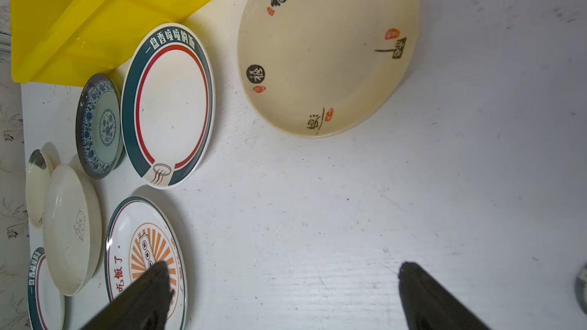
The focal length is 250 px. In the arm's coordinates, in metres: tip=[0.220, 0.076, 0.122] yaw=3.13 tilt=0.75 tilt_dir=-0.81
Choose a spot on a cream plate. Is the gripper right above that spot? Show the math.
Cream plate: at (329, 27)
Spot straight below the gripper: (361, 208)
Gap right in the image ≈ -0.024 m
Gap up in the image ≈ 0.133 m
Image right, in the arm's axes = (cos(yaw), sin(yaw)) = (cos(3.13), sin(3.13)) = (-1.000, 0.012)
Image up, in the arm's axes = (-sin(yaw), cos(yaw)) = (-0.012, -1.000)
Move = gap right × image right + gap up × image up = -0.024 × (-1.000, 0.012) + 0.133 × (-0.012, -1.000) = (0.022, -0.133) m
Target = tip + move = (0.220, 0.076) + (0.022, -0.133) = (0.242, -0.057) m
Distance to move = √(0.022² + (-0.133)²) = 0.135 m
Lined up (within 0.02 m)? 0.135 ≥ 0.02, so no
